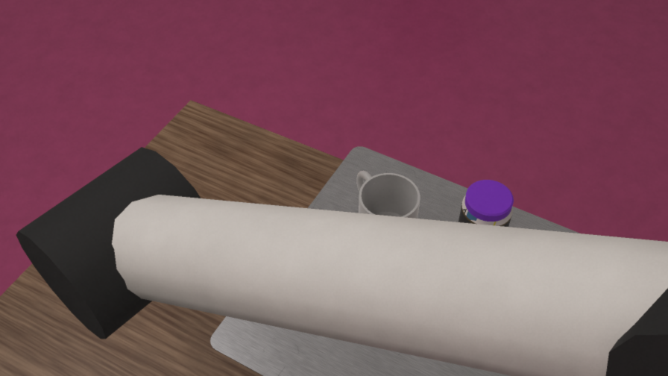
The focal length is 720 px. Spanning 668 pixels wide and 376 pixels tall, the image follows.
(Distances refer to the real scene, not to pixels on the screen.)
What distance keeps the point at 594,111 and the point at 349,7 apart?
41.18 inches

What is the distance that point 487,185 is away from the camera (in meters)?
0.890

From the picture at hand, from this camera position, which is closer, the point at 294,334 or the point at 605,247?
the point at 605,247

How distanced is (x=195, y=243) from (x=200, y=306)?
43 millimetres

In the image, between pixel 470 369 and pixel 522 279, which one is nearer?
pixel 522 279

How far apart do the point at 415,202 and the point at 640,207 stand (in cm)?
150.6

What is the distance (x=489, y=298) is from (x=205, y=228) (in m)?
0.178

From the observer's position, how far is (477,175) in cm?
231.6

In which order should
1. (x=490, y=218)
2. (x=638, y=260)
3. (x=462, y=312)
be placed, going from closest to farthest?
(x=638, y=260)
(x=462, y=312)
(x=490, y=218)

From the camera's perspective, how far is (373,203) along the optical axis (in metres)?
1.015

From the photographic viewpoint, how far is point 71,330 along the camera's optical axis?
0.925 meters

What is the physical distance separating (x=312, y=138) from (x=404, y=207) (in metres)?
1.443

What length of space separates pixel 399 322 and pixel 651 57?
266.3 cm

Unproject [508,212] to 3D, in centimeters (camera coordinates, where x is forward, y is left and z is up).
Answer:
(87.1, -21.2, -2.9)

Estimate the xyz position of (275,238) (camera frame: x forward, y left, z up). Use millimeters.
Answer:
(390, 32, -27)

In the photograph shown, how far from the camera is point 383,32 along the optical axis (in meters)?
2.798

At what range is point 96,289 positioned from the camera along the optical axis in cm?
44.8

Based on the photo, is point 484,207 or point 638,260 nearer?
point 638,260

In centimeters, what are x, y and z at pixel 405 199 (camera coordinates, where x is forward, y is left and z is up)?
(99.9, -10.0, -1.6)

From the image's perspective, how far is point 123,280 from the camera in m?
0.457

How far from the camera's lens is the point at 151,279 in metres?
0.440

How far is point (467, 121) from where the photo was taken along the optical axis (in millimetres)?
2477

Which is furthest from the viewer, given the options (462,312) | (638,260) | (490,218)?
(490,218)
